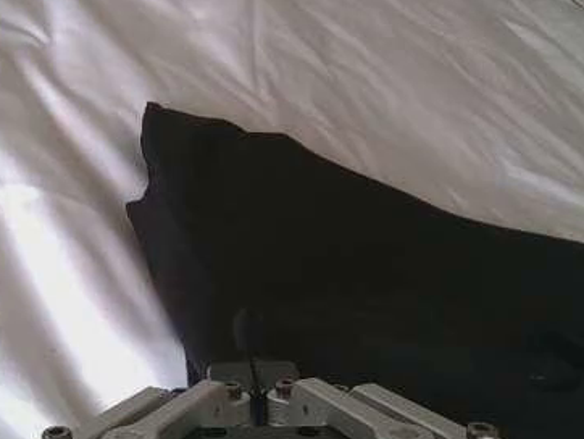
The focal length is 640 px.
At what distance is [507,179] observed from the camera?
737mm

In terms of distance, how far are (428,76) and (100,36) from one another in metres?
0.459

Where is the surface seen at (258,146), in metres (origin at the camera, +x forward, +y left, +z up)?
(0.454, 0.024, 0.052)

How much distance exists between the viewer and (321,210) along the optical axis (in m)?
0.438

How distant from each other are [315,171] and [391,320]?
12.9cm

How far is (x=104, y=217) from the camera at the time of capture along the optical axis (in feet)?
1.138

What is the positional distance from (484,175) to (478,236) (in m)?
0.198

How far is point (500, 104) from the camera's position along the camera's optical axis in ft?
2.977

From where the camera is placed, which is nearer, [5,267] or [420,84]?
[5,267]

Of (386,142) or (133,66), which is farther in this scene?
(386,142)

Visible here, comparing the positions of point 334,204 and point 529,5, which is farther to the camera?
point 529,5

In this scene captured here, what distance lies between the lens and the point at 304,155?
18.80 inches

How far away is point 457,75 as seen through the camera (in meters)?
0.892

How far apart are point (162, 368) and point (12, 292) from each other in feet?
0.259

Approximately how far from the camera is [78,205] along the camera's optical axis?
1.121 ft

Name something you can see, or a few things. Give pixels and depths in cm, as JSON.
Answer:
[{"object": "shirt", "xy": [405, 317], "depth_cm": 40.2}]

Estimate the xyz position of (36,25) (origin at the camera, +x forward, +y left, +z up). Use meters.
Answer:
(0.453, 0.189, 0.144)

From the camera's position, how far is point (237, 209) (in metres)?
0.391
